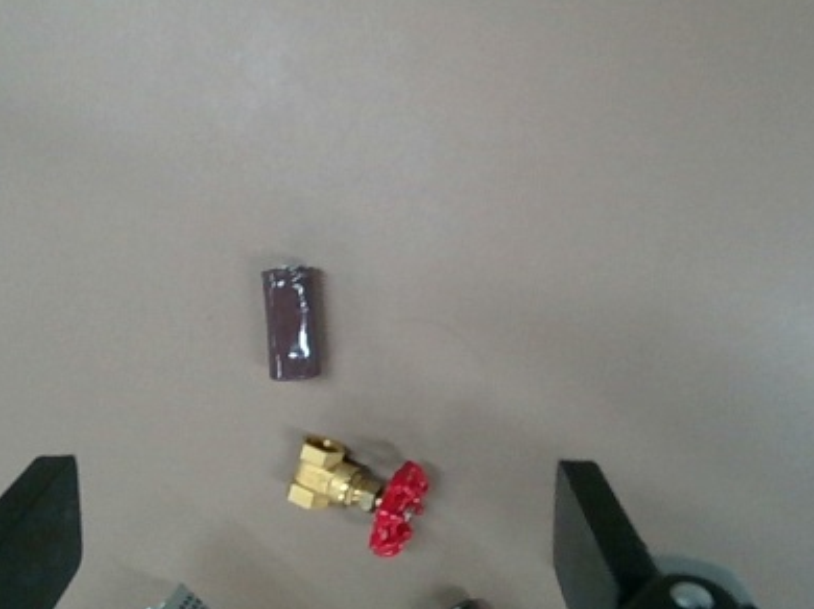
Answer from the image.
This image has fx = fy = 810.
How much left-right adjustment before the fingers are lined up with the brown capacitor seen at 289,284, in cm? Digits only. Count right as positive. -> -3
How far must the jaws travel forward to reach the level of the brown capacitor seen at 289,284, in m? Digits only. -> 0.29
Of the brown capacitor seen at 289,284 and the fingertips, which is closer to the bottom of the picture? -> the fingertips
